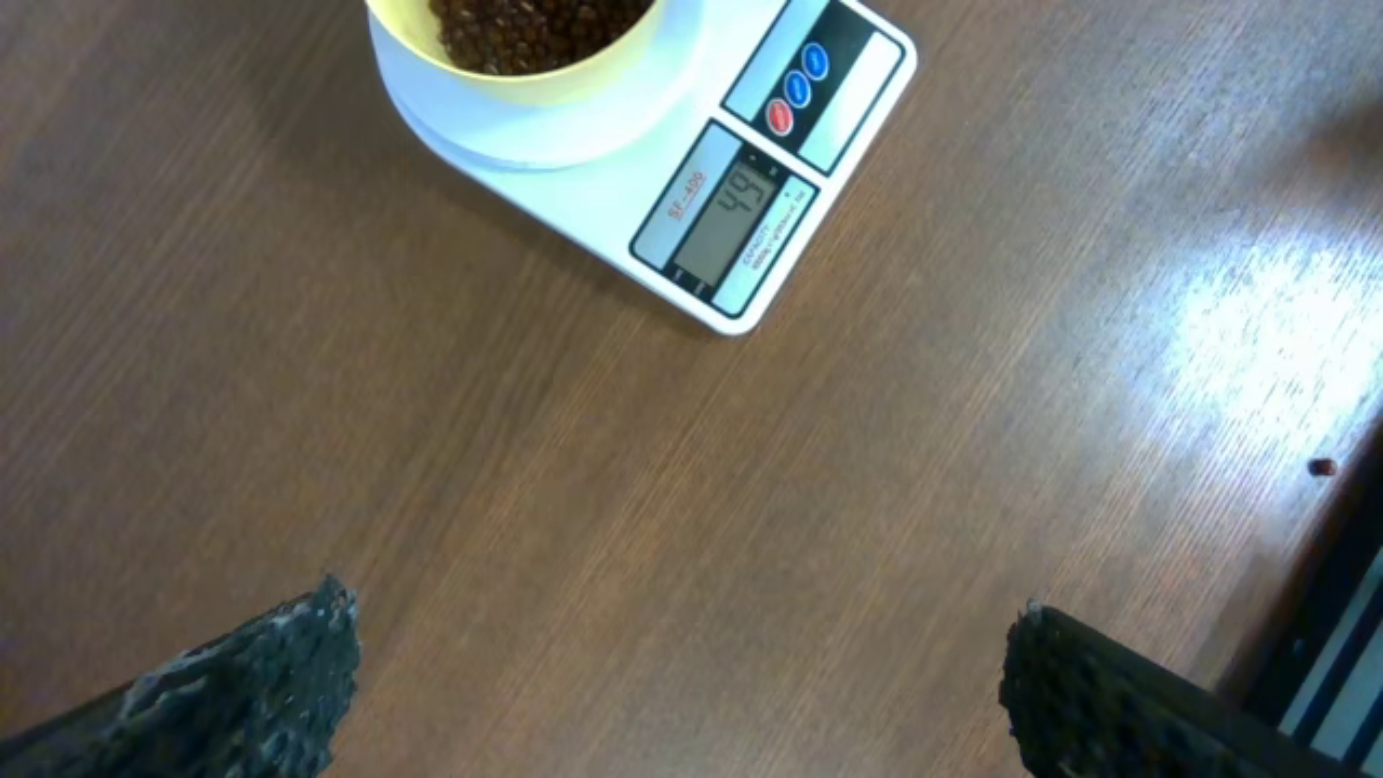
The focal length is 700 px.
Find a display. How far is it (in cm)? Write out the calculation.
Location: (746, 191)
Edge pixels: (694, 274), (758, 174)
Apparent span = √((758 − 694)² + (274 − 174)²) = 119 px
Actual span ≈ 5.1 cm
Depth = focal length × actual span ÷ apparent span = 700 × 5.1 ÷ 119 = 30.0 cm
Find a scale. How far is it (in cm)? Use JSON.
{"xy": [683, 171], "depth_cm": 29.3}
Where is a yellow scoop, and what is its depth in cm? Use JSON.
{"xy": [573, 83], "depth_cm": 25.0}
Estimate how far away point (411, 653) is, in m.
0.303
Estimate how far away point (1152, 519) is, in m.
0.298
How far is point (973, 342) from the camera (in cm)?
30.6
